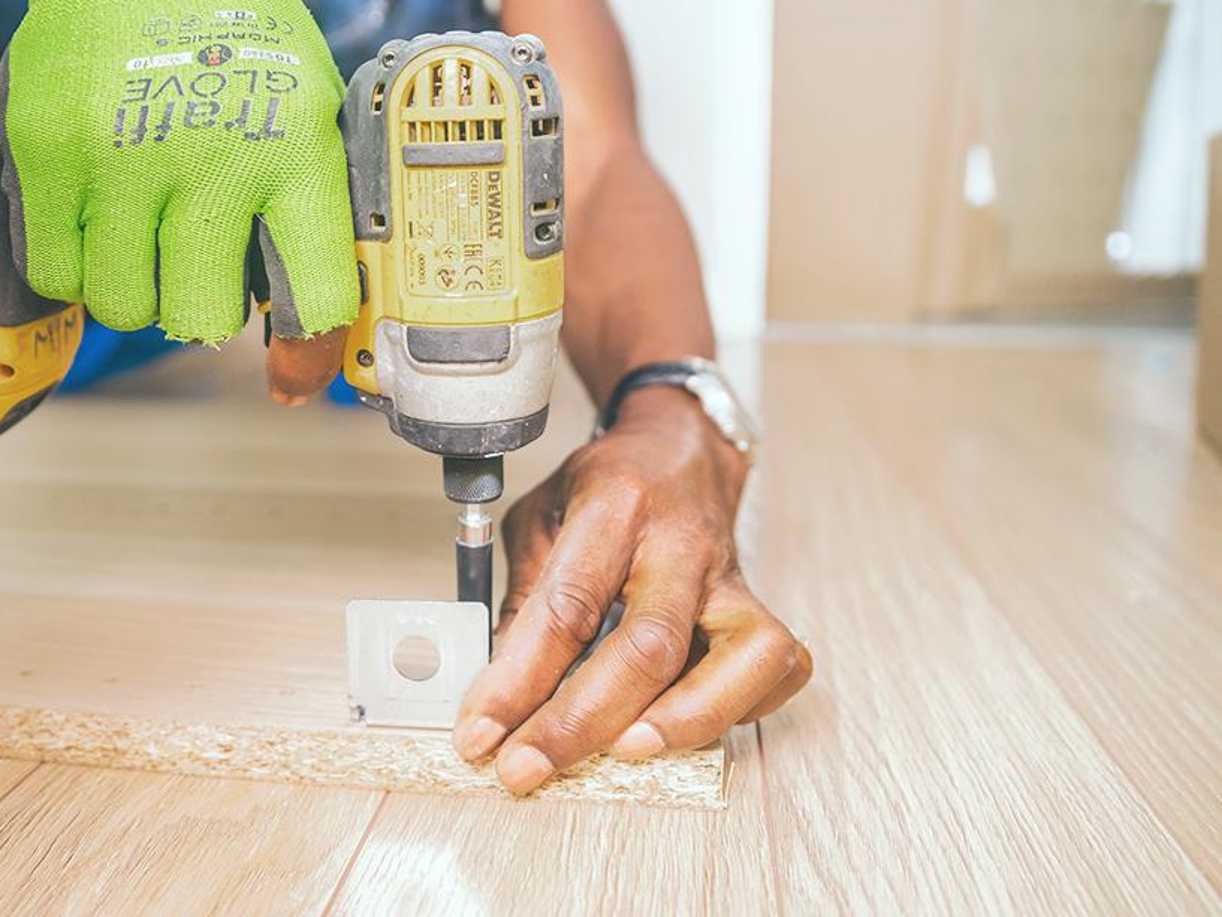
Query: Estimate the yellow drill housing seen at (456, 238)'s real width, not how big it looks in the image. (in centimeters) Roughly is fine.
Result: roughly 6 cm
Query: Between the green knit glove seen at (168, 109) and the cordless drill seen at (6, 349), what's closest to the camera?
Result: That would be the green knit glove.
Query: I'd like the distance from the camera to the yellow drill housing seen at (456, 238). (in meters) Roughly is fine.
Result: Depth: 0.48 m.
